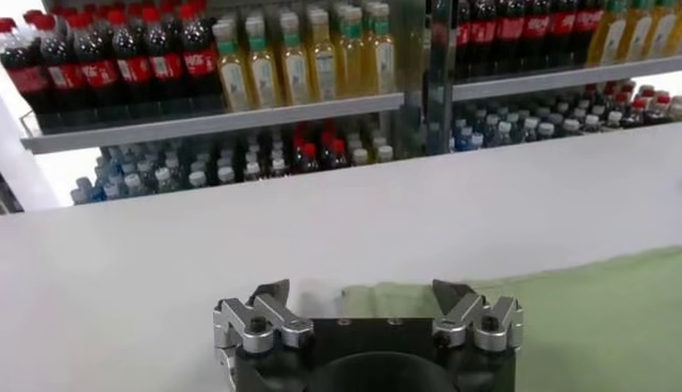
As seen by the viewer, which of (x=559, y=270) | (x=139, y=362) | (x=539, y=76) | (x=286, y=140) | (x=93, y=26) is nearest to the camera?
(x=139, y=362)

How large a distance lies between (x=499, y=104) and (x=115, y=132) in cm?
109.2

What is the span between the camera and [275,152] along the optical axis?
3.199 ft

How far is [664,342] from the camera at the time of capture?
7.35 inches

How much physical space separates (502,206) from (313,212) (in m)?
0.163

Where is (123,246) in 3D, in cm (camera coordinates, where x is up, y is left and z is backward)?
(-4.1, 18.0, -28.4)

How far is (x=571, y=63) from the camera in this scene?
3.087 ft

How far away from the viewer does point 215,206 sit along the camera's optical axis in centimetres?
32.9

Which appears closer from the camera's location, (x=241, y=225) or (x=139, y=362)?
(x=139, y=362)

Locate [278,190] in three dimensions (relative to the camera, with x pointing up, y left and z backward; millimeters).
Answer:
(7, 63, -346)

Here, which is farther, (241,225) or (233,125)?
(233,125)

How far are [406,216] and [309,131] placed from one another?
0.769 metres

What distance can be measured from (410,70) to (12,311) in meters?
0.794

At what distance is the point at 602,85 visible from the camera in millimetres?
1164

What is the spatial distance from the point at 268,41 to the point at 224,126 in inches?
8.80

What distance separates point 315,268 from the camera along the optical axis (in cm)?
24.9

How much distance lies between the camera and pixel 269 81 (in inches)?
32.30

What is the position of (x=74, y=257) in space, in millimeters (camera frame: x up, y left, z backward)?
(-48, 214, -276)

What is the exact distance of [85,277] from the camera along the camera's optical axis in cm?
25.4

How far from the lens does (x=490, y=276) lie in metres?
0.233

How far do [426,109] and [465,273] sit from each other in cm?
63.4

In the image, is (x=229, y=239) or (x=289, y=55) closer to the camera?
(x=229, y=239)

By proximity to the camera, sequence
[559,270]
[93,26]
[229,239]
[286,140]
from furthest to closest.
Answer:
[286,140], [93,26], [229,239], [559,270]
